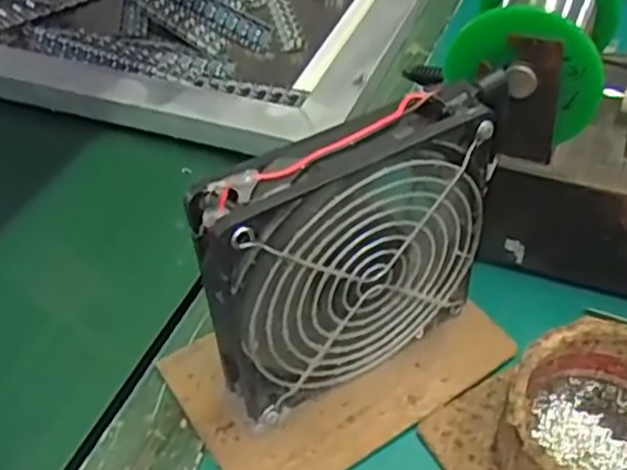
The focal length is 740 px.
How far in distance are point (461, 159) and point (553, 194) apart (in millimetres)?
77

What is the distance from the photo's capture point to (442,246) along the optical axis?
311mm

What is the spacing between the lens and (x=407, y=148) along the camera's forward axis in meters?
0.268

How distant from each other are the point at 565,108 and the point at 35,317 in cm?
27.0

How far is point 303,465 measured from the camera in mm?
309

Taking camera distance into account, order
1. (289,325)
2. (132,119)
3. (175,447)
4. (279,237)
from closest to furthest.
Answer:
(279,237), (289,325), (175,447), (132,119)

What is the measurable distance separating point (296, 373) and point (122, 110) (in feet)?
0.804

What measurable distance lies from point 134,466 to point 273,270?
0.395 ft

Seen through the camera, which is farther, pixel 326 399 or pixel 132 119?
pixel 132 119

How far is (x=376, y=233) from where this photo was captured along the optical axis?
11.12 inches

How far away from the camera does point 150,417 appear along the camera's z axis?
0.336 meters

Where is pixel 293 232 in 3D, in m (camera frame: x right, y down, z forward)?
(-0.006, -0.001, 0.257)

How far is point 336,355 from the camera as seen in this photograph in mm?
317

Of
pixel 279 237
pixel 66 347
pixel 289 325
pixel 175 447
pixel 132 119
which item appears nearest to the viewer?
pixel 279 237

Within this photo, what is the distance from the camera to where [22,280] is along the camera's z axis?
1.298 feet

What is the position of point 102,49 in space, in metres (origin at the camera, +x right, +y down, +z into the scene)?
(-0.142, -0.126, 0.531)

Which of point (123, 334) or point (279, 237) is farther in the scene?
point (123, 334)

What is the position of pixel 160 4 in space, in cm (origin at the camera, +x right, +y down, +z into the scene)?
(-11.1, -17.0, 57.5)

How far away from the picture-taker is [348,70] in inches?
19.32

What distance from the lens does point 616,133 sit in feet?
1.170

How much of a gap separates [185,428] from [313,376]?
0.204ft

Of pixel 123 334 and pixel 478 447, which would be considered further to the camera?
pixel 123 334

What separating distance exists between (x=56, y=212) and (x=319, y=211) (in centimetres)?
22.9
